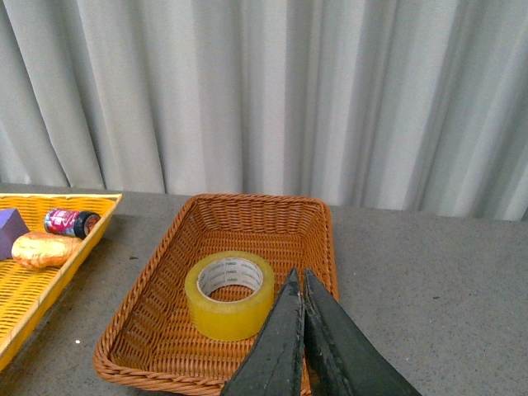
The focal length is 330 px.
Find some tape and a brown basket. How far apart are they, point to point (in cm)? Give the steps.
Tape: at (223, 321), depth ~ 37.0 cm
Brown basket: at (151, 350), depth ~ 37.7 cm
Offset across the image ~ 9.2 cm
Depth offset = 37.7 - 37.0 = 0.7 cm
Distance = sqrt(offset across the image**2 + depth offset**2) = sqrt(9.2**2 + 0.7**2) = 9.2 cm
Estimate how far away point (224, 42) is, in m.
0.557
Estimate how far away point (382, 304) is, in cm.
45.7
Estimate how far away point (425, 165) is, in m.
0.649
